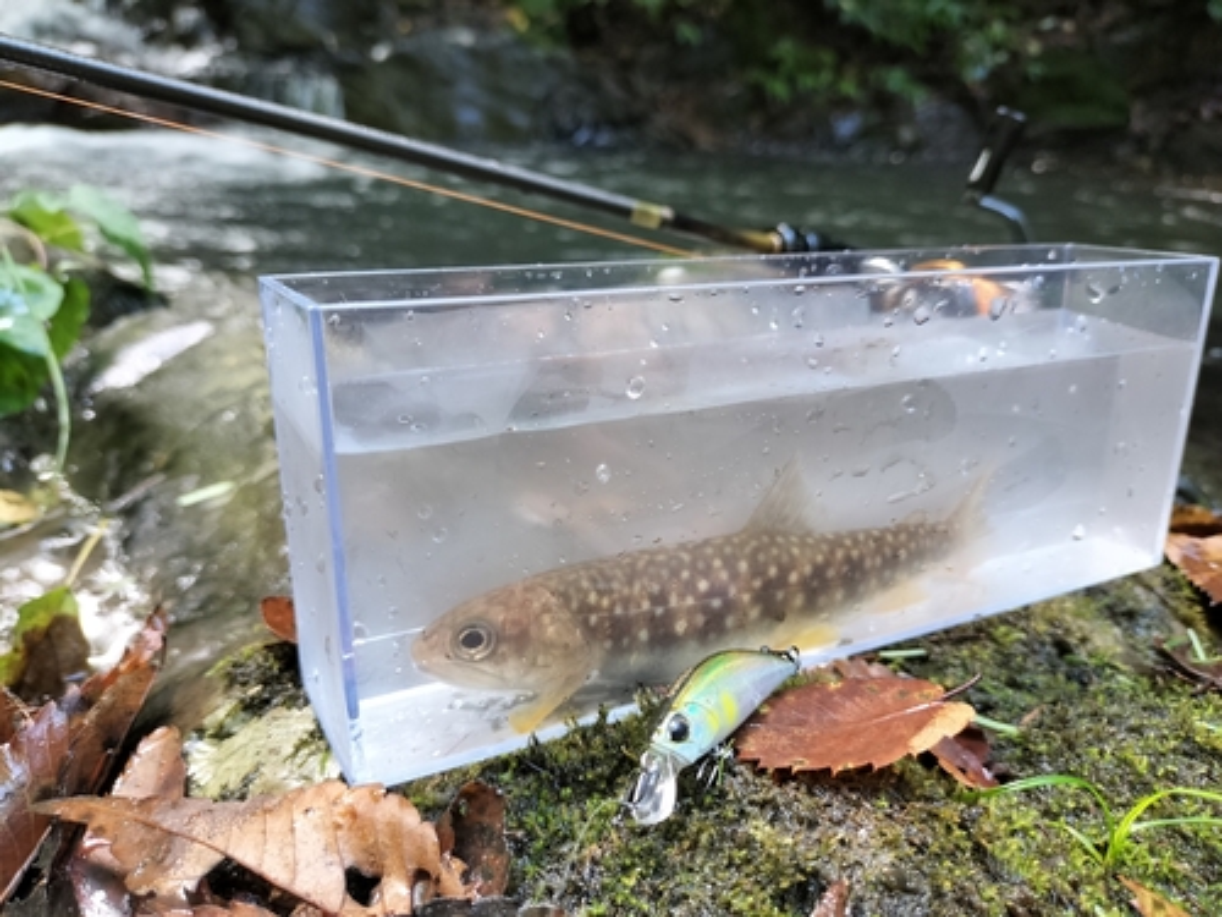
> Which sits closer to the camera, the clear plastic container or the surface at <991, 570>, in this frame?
the clear plastic container
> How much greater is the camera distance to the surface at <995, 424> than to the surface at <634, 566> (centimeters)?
approximately 5.4 centimeters
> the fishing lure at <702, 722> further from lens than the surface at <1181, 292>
nope
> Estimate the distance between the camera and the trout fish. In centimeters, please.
approximately 34.3 centimeters
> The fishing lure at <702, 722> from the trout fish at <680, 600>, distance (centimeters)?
approximately 4.1 centimeters
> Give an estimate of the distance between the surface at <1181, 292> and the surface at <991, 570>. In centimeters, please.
approximately 10.5 centimeters
